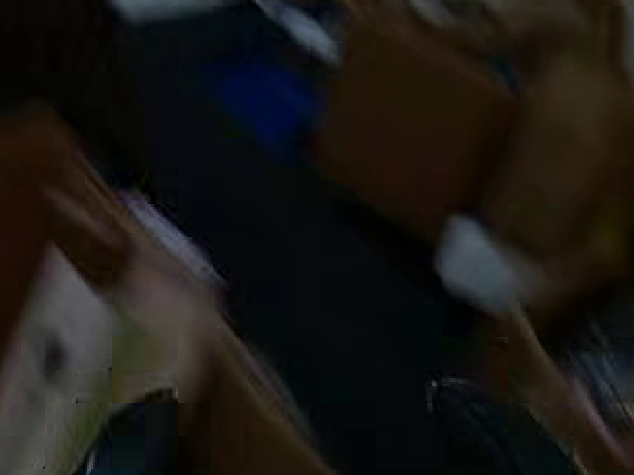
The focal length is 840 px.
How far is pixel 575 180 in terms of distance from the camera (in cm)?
87.2

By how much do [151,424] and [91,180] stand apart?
0.880 ft

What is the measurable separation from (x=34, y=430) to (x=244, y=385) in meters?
0.100

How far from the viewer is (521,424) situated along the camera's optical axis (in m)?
0.097

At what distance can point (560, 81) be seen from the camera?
878 mm

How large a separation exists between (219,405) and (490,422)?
0.223 metres

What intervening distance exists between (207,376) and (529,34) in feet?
2.418

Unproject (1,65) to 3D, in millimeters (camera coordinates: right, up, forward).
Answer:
(-147, 80, 384)

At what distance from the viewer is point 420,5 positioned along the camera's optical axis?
3.202 feet

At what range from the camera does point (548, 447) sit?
0.093 m

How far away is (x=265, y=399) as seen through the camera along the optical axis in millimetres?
283

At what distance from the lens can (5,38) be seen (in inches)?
15.00

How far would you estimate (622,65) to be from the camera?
899 mm

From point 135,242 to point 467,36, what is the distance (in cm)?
71.5

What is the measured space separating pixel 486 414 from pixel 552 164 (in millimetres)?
818

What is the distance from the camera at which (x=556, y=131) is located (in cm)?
87.5

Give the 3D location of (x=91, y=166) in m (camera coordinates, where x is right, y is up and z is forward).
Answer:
(-0.101, 0.032, 0.373)

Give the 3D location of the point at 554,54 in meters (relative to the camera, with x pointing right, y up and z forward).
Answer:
(0.242, 0.186, 0.901)
